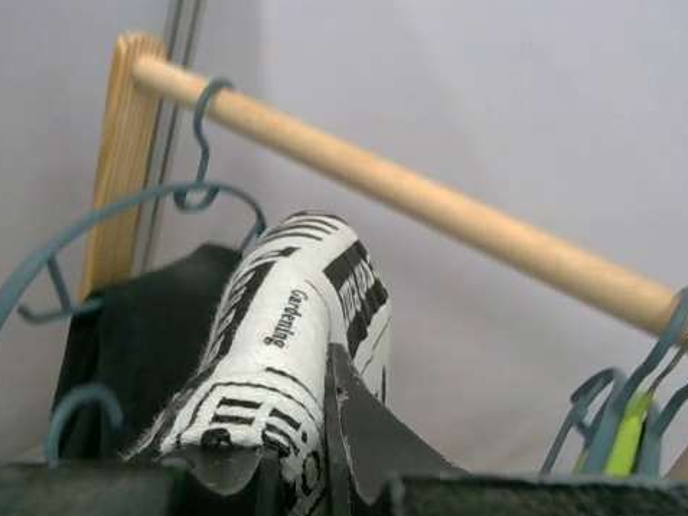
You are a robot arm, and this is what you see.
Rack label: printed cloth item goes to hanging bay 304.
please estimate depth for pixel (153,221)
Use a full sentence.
The depth at pixel (153,221) is 31.3 inches.

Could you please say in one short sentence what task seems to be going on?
A gripper seems to be handling a printed cloth item at a clothes rack.

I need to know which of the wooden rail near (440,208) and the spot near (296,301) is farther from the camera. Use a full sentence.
Measured from the camera, the farther of the wooden rail near (440,208) and the spot near (296,301) is the wooden rail.

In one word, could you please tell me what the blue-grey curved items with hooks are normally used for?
Hanging

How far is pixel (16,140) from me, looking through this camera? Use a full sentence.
The distance between the lens and pixel (16,140) is 23.3 inches.

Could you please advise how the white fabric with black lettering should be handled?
Grip it gently but firmly so that it doesn't slip or snag.

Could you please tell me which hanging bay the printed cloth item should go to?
Hanging bay 304

